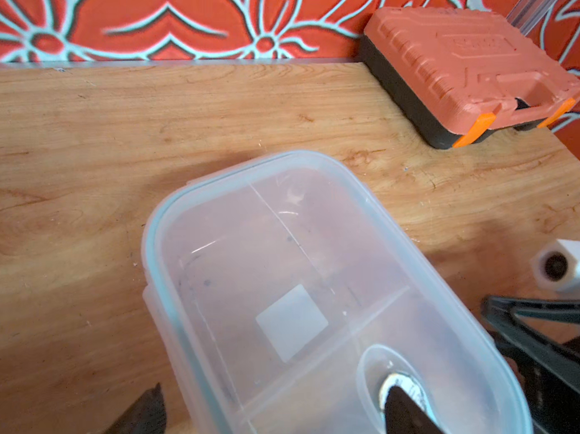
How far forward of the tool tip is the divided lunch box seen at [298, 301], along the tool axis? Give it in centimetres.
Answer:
10.4 cm.
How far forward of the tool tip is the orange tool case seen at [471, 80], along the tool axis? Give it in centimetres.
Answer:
29.4 cm.
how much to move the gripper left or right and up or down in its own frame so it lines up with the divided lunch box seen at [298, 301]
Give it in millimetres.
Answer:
Right: 20 mm, down: 42 mm.
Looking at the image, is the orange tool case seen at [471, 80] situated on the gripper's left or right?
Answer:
Right.
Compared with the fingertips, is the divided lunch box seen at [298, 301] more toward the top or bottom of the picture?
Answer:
Top.
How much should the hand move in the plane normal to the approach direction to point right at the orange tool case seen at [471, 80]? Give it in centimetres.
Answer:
Right: 22.4 cm, up: 9.7 cm.
